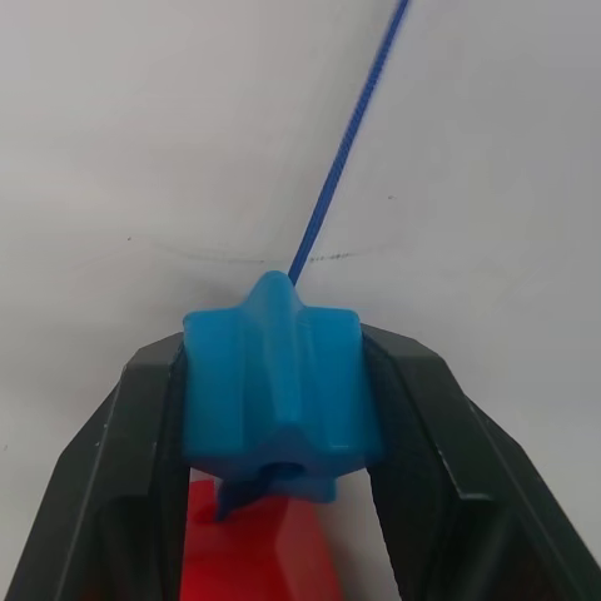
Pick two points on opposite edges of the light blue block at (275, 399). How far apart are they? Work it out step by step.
True span ≈ 3.8 cm
Edges: (260, 279), (288, 494)
Span in the image = sqrt((288 - 260)^2 + (494 - 279)^2) = 217 px
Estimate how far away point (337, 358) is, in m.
0.08
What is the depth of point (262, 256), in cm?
12.0
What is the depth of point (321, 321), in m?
0.08
